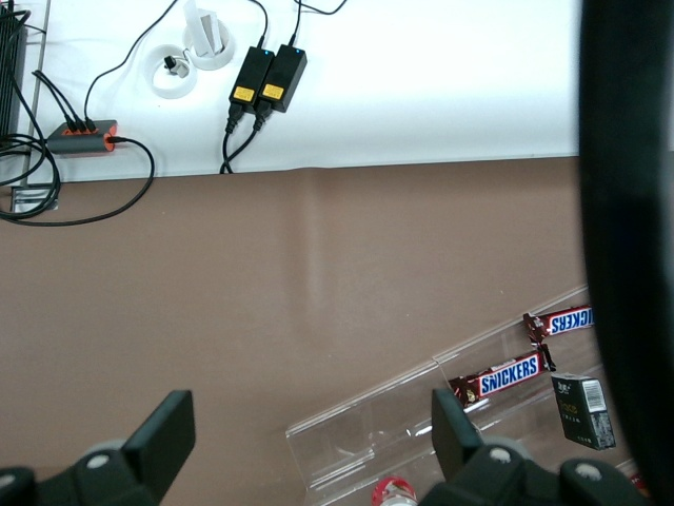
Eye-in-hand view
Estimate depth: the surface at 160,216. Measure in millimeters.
639 millimeters
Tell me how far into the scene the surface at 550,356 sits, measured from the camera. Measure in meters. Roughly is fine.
0.54 meters
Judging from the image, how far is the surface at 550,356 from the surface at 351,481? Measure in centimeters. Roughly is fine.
30 centimeters
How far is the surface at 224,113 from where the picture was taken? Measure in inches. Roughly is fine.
26 inches
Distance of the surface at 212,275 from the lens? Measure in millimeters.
606 millimeters
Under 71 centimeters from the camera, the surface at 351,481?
Yes
